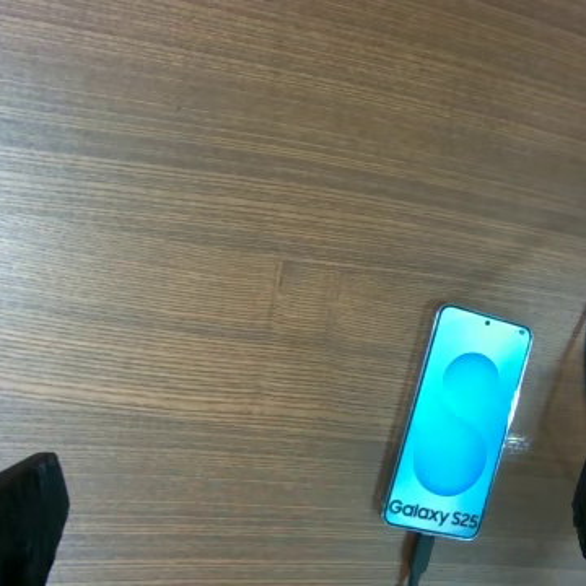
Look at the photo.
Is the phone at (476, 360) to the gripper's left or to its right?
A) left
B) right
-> B
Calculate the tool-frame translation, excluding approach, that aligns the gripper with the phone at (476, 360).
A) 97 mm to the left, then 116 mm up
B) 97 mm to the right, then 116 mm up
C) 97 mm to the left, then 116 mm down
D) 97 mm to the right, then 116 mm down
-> D
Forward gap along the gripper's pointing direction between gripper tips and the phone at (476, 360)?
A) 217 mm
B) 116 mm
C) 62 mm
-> A
